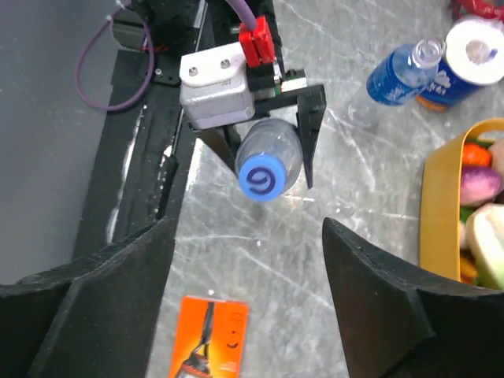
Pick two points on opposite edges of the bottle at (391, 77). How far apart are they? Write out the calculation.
Physical size ≈ 6.1 cm
Edge pixels: (379, 64), (411, 98)
Size in the image = √((411 - 379)² + (98 - 64)²) = 47 px
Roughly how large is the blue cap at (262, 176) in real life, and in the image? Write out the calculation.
Physical size ≈ 3.1 cm
Edge pixels: (262, 153), (262, 201)
Size in the image = 201 - 153 = 48 px
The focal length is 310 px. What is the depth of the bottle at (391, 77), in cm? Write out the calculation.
Depth = focal length × physical size / size in the image = 310 × 6.1 / 47 = 40.2 cm
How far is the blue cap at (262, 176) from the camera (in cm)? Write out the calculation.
Depth = focal length × physical size / size in the image = 310 × 3.1 / 48 = 20.0 cm
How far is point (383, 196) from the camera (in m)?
0.525
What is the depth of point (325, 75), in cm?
55.1
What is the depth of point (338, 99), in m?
0.545
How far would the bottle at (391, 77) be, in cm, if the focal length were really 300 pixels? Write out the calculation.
Depth = focal length × physical size / size in the image = 300 × 6.1 / 47 = 38.9 cm
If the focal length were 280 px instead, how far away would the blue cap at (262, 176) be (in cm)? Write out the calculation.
Depth = focal length × physical size / size in the image = 280 × 3.1 / 48 = 18.1 cm
